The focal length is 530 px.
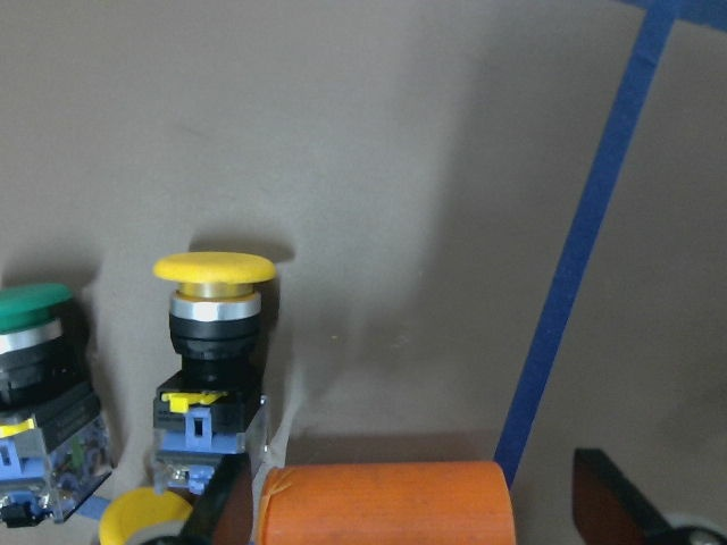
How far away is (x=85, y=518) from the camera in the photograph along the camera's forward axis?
211mm

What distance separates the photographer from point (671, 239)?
0.187 meters

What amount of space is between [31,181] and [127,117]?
0.044m

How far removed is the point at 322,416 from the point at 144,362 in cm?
7.1

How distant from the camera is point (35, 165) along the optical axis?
191 mm

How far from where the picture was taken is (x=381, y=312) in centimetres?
19.5

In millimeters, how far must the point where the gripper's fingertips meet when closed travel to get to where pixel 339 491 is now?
30

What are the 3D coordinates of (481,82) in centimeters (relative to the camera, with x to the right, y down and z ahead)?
(4.0, -6.7, 18.2)

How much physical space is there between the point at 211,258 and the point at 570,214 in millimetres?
125

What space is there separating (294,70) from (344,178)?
41 millimetres

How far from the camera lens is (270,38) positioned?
18.3 cm

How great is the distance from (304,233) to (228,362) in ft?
0.174

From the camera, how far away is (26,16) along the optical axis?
0.605 ft

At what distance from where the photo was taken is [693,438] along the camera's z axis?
0.646ft

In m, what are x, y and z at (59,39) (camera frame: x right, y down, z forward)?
(-0.108, -0.083, 0.185)

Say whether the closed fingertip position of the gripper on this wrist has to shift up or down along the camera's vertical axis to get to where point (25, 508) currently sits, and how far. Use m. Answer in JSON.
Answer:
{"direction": "down", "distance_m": 0.019}

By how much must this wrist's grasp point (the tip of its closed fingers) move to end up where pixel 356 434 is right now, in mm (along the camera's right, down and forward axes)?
(-16, 4, 42)

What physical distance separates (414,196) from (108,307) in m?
0.121

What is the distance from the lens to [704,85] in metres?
0.180

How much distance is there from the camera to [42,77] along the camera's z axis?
0.614 feet

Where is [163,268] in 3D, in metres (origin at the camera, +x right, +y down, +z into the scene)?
(-0.063, -0.002, 0.162)

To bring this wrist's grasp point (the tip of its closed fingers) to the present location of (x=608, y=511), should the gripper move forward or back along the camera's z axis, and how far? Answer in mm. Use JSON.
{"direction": "back", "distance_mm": 38}
